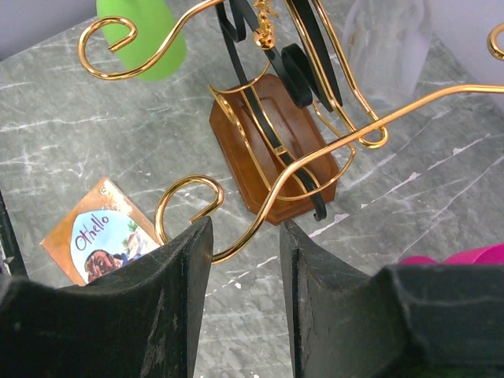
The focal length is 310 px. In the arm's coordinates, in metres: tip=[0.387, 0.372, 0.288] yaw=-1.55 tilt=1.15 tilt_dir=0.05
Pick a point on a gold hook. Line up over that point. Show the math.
Gold hook: at (491, 43)
Where the gripper would land: (269, 254)
Gap right in the picture: about 0.138 m
Gap up in the picture: about 0.103 m
Picture right, in the arm's axes = (cos(yaw), sin(yaw)) = (cos(-1.55), sin(-1.55)) = (0.021, -1.000)
Picture up, in the arm's axes = (-sin(yaw), cos(yaw)) = (1.000, 0.021)
Move = gap right * picture right + gap up * picture up = 0.138 * (0.021, -1.000) + 0.103 * (1.000, 0.021) = (0.106, -0.136) m
Target = tip + move = (0.387, 0.372) + (0.106, -0.136) = (0.493, 0.236) m
Distance to move = sqrt(0.106^2 + (-0.136)^2) = 0.172 m
Already lined up (within 0.02 m)? 0.172 >= 0.02, so no
